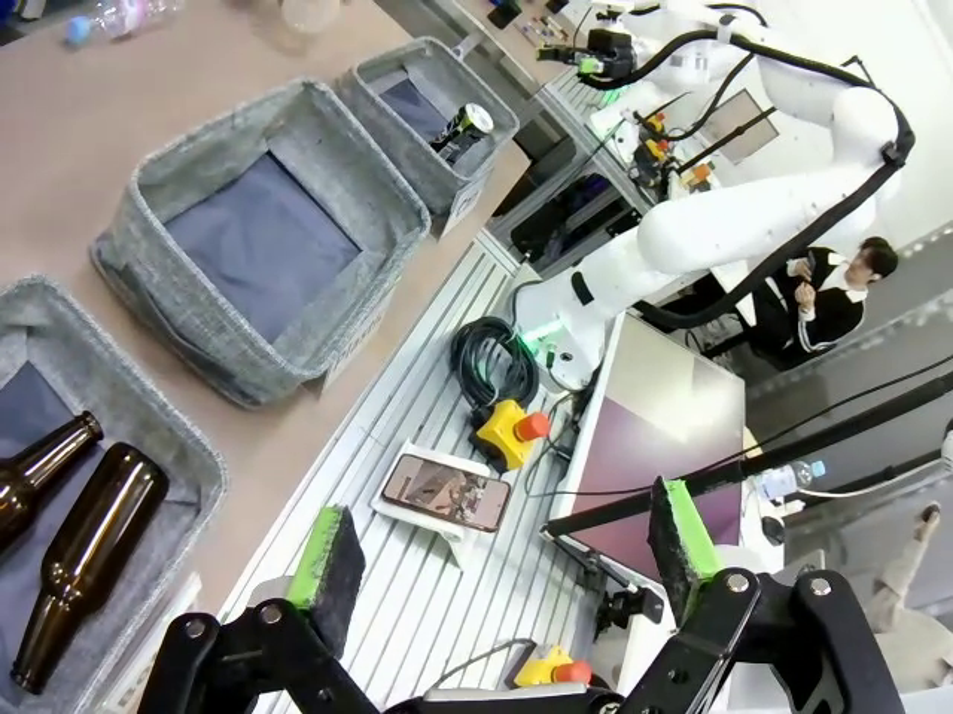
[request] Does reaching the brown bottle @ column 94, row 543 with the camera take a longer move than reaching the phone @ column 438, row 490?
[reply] no
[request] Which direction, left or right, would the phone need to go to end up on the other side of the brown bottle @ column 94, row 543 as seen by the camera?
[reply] left
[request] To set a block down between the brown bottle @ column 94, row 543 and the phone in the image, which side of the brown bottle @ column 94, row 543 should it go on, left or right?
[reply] right
